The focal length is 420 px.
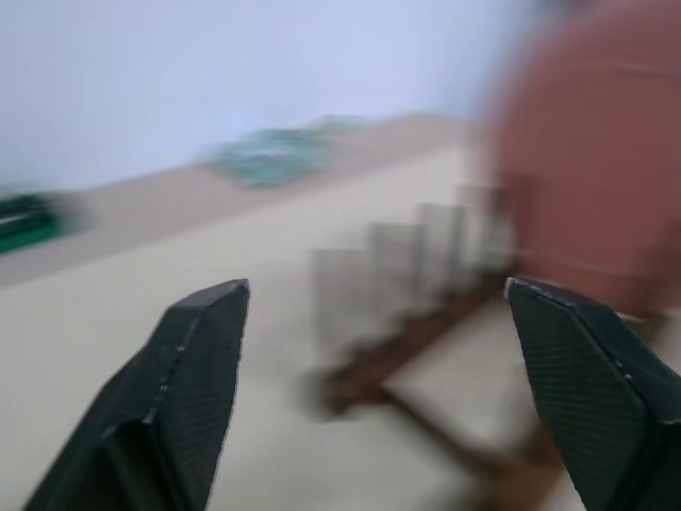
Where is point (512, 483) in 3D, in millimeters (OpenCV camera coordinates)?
(75, 98, 180)

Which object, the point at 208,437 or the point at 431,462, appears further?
the point at 431,462

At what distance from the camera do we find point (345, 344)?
0.256 metres

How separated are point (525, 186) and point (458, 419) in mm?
155

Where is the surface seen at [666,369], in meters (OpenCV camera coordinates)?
(0.050, 0.017, 0.063)

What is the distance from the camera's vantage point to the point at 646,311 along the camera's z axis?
10.11 inches

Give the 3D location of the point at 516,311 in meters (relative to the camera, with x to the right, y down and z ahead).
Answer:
(0.042, 0.013, 0.100)

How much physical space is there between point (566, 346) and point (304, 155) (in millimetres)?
511

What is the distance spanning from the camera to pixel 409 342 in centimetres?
25.6

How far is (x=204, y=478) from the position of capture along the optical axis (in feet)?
0.234

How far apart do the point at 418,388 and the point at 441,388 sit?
0.040 feet

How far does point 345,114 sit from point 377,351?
589 mm

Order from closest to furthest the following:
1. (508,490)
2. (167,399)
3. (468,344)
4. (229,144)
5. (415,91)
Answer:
(167,399)
(508,490)
(468,344)
(229,144)
(415,91)

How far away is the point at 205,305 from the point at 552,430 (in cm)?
7.2

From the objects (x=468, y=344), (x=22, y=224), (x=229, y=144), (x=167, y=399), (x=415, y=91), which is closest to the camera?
(x=167, y=399)

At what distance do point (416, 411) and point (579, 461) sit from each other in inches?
6.00

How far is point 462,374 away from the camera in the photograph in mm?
240

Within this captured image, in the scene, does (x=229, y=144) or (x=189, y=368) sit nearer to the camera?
(x=189, y=368)

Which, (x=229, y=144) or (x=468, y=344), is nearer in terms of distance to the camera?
(x=468, y=344)

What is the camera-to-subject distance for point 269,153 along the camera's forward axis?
1.849ft

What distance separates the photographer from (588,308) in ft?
0.250

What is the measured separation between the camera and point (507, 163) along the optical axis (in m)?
0.278

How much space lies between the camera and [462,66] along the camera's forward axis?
878mm
